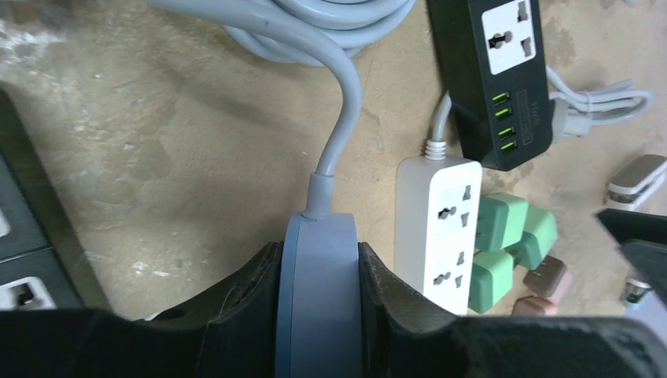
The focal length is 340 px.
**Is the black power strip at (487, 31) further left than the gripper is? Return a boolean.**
False

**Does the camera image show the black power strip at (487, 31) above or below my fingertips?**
Above

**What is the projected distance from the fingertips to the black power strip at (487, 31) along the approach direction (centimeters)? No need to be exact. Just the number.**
11

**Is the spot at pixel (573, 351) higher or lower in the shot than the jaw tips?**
Lower

